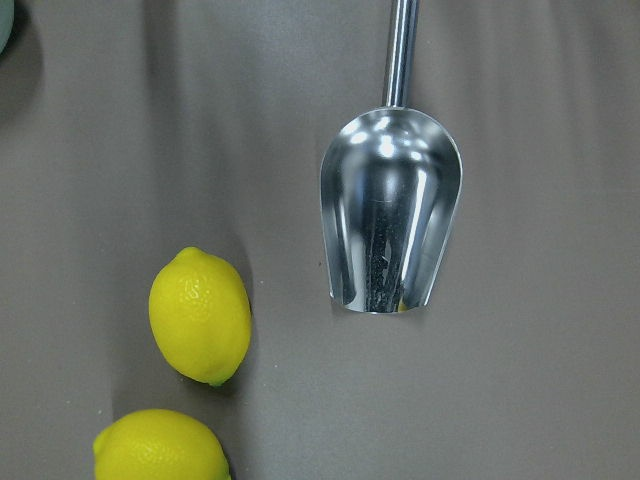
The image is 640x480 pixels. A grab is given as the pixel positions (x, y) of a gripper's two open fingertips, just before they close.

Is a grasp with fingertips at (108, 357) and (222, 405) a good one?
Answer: No

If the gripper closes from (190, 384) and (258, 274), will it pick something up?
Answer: Yes

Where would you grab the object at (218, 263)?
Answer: [[150, 276], [254, 358]]

